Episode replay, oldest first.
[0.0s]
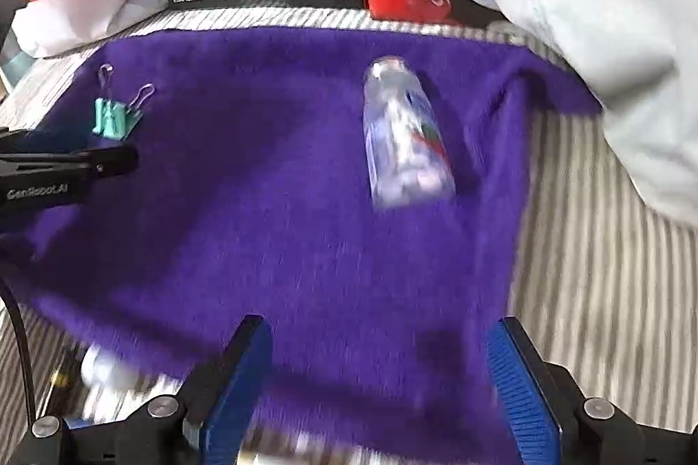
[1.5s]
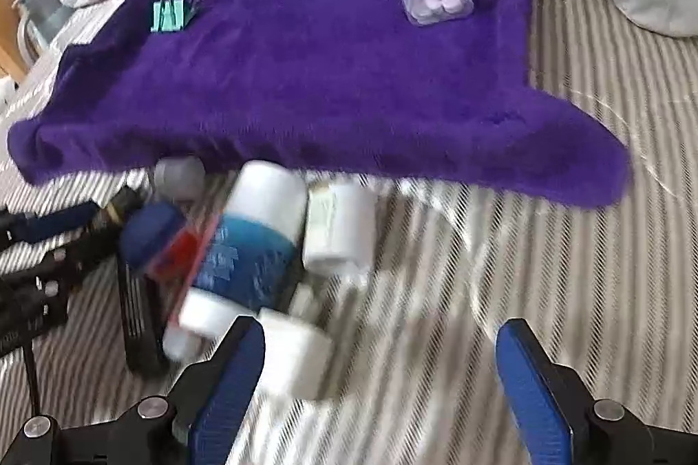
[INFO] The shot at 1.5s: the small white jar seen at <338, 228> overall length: 4.1 centimetres.
